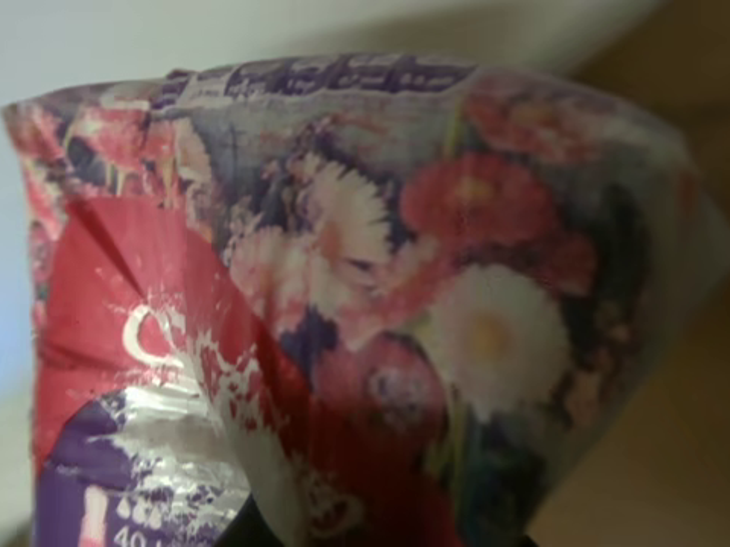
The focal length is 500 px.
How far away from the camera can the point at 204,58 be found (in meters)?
0.191

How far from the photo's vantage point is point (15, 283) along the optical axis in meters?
0.249

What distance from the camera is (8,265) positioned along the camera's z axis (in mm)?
238

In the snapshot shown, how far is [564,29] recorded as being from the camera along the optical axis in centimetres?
24.4

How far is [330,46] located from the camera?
8.11 inches

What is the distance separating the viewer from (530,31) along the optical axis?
9.35 inches
